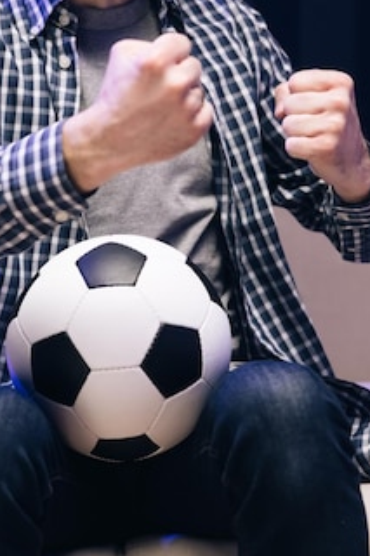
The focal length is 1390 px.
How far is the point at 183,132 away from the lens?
4.77 feet

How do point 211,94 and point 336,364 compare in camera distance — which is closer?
point 211,94

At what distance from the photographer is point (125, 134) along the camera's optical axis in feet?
4.74

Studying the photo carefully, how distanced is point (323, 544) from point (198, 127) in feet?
1.52

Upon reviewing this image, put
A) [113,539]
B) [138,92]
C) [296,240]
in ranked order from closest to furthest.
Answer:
[138,92] → [113,539] → [296,240]

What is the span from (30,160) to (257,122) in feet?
1.93

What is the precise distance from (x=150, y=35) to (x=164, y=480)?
69cm

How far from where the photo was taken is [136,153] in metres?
1.47

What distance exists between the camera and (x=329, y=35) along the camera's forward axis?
9.76 feet

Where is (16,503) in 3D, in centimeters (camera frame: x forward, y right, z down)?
(149, -18, 24)

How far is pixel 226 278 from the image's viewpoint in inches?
77.1

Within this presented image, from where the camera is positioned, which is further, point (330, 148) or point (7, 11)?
point (7, 11)

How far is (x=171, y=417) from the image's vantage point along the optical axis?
1.62 meters

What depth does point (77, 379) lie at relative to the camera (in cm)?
159

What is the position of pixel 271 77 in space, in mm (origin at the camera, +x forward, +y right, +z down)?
(2086, 131, -302)

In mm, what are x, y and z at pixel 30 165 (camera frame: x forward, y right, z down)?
(1525, -171, -124)

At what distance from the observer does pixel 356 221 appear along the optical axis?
74.2 inches

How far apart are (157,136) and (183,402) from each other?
1.10 feet

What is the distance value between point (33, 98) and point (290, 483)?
0.70 m

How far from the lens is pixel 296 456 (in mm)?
1519

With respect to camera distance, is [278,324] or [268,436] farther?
[278,324]

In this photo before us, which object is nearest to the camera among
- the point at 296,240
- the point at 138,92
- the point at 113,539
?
the point at 138,92

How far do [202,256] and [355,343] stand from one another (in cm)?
72
